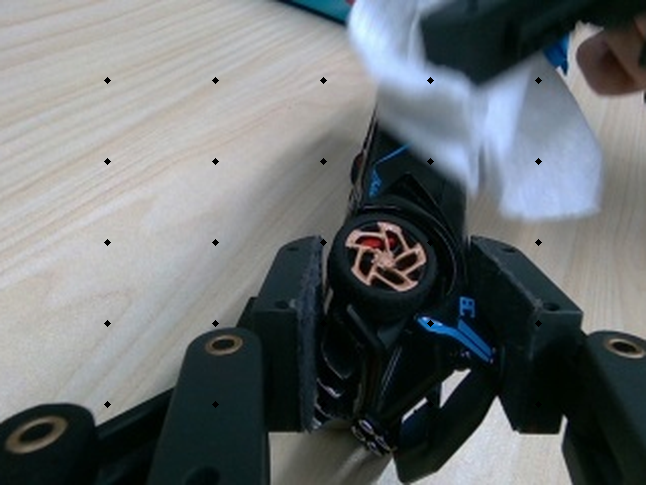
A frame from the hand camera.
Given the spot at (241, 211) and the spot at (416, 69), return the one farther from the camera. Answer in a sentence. It would be the spot at (241, 211).
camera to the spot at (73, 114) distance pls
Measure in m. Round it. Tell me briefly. Maybe 0.18 metres.
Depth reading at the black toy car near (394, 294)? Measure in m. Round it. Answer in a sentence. I'd estimate 0.08 metres.
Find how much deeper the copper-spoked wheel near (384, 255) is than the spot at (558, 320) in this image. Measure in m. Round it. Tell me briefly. 0.02 metres farther.
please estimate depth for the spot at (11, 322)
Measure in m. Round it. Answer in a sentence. That's 0.13 metres.
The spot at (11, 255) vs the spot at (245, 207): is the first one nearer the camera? Yep.
